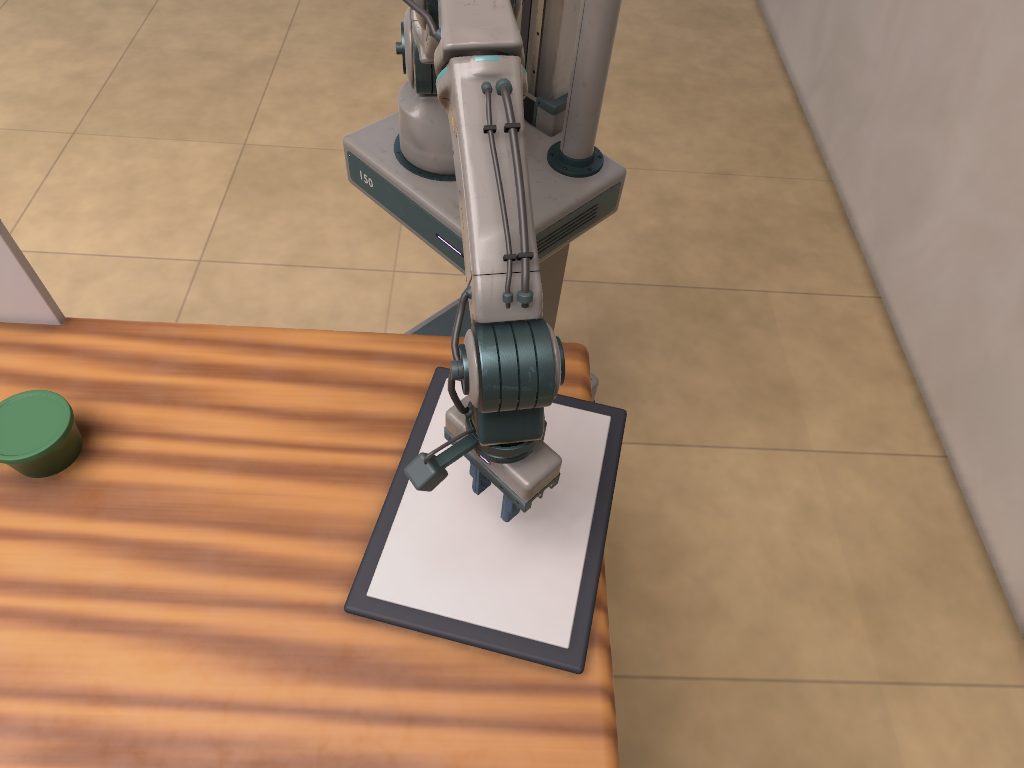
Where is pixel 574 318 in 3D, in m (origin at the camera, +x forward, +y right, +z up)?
(2.149, 0.191, 0.200)

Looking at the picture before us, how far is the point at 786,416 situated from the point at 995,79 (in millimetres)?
1017

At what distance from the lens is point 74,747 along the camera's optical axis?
656 millimetres

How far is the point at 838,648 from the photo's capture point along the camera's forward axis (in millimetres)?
1606

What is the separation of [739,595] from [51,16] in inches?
136.10

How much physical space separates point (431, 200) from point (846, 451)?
1.445 metres

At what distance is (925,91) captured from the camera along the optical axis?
211.4cm

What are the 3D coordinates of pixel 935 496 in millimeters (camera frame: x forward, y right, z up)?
(1863, 1123, -298)

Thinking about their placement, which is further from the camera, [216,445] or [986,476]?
[986,476]

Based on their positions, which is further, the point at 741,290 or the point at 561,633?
the point at 741,290

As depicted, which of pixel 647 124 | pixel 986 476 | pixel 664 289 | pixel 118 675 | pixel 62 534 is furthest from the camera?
pixel 647 124

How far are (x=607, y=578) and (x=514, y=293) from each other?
1273 mm

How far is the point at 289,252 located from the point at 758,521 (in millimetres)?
1600

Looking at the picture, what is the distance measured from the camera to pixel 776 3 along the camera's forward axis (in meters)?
3.255

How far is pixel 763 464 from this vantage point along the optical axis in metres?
1.885

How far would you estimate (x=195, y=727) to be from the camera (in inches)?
26.50

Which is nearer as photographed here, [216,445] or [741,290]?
[216,445]

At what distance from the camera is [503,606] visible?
2.452 feet

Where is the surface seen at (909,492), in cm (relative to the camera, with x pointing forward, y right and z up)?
(186.5, 105.5, -28.8)

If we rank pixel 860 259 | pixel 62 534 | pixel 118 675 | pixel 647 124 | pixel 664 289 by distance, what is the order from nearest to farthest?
pixel 118 675 < pixel 62 534 < pixel 664 289 < pixel 860 259 < pixel 647 124

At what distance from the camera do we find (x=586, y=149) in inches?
42.05

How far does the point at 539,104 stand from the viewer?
3.688 ft

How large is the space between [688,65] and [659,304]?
1467 millimetres
